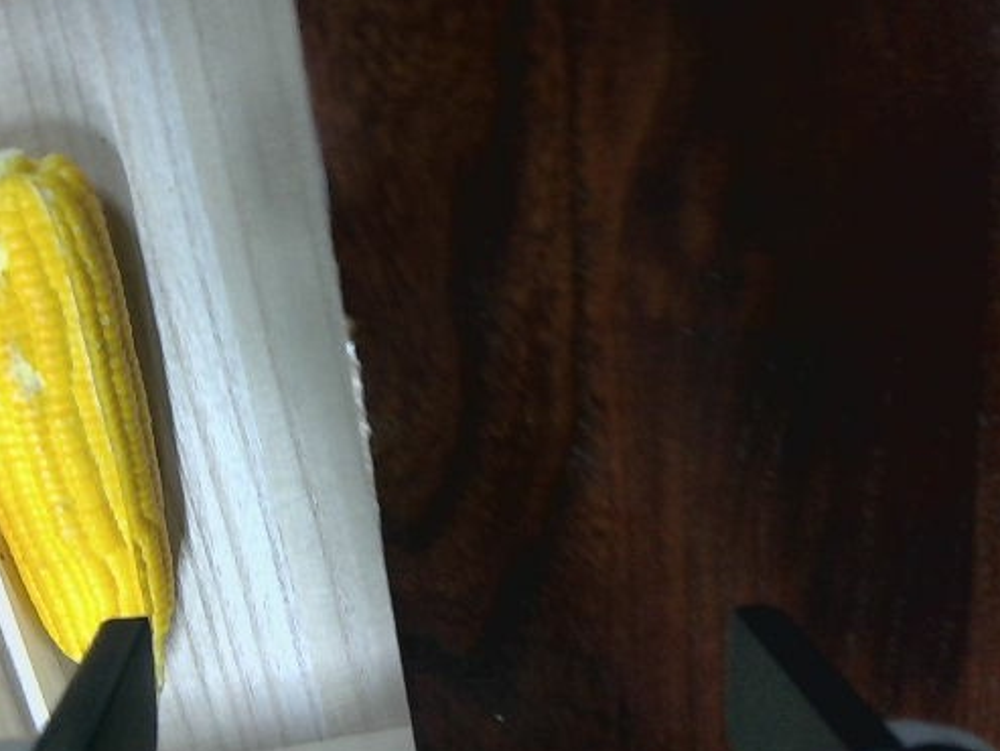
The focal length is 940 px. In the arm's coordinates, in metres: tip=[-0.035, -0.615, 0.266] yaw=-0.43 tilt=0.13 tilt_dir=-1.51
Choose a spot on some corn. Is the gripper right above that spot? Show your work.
Corn: pixel (19, 281)
Going straight down, the gripper lands at: (398, 479)
Gap right in the image: about -0.101 m
Gap up in the image: about 0.040 m
Image right, in the arm's axes = (cos(yaw), sin(yaw)) = (cos(-0.43), sin(-0.43)) = (0.909, -0.417)
Image up, in the arm's axes = (-sin(yaw), cos(yaw)) = (0.417, 0.909)
Move = gap right * image right + gap up * image up = -0.101 * (0.909, -0.417) + 0.040 * (0.417, 0.909) = (-0.075, 0.078) m
New position = tip + move = (-0.035, -0.615) + (-0.075, 0.078) = (-0.110, -0.537) m
Length of the move = sqrt((-0.075)^2 + 0.078^2) = 0.108 m
Lined up (within 0.02 m)? 0.108 >= 0.02, so no
